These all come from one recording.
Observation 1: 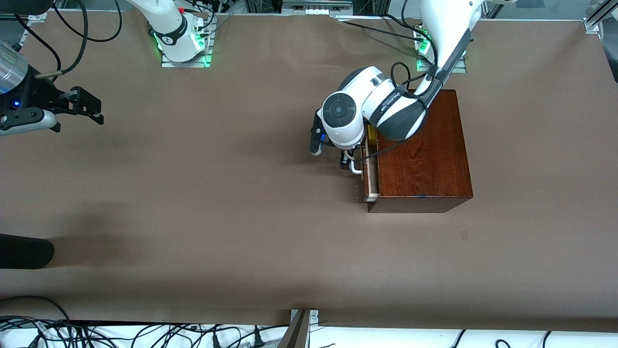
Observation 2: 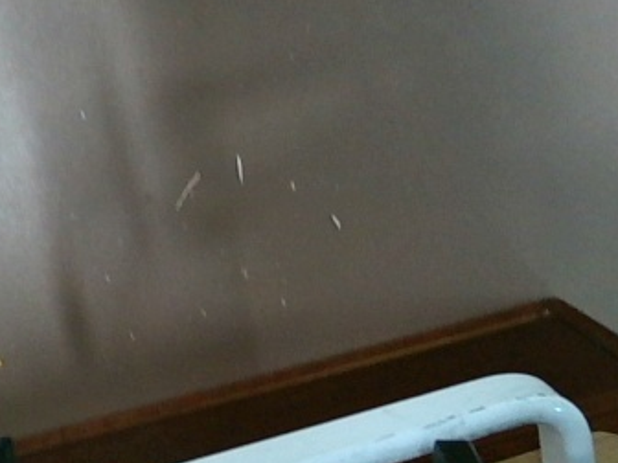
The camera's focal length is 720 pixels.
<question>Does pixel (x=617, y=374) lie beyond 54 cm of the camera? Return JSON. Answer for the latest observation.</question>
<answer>{"estimate": false}</answer>
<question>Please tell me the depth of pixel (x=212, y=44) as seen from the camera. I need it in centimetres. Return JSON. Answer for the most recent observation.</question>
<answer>{"estimate_cm": 27.0}</answer>
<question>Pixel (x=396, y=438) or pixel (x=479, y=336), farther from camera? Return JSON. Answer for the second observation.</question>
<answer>{"estimate": "pixel (x=479, y=336)"}</answer>
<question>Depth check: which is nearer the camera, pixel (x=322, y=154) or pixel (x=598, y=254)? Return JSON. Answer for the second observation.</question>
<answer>{"estimate": "pixel (x=322, y=154)"}</answer>
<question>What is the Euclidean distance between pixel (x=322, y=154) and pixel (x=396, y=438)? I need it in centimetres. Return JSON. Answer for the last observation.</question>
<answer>{"estimate_cm": 15.1}</answer>
